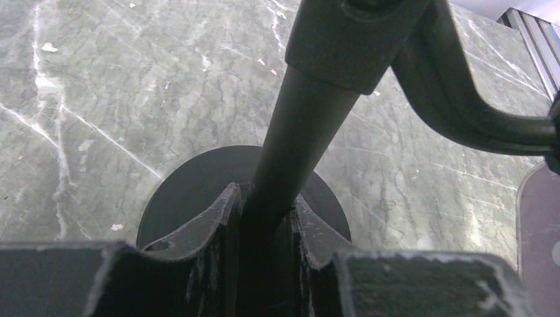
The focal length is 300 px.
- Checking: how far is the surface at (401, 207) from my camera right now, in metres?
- Its depth is about 0.203 m.
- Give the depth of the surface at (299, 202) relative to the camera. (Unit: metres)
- 0.120 m.
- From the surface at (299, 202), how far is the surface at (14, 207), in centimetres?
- It comes to 14.0 cm.
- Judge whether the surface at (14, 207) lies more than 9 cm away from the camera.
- yep
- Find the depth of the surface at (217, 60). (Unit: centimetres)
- 23.5 cm, roughly.
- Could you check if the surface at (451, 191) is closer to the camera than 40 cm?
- yep
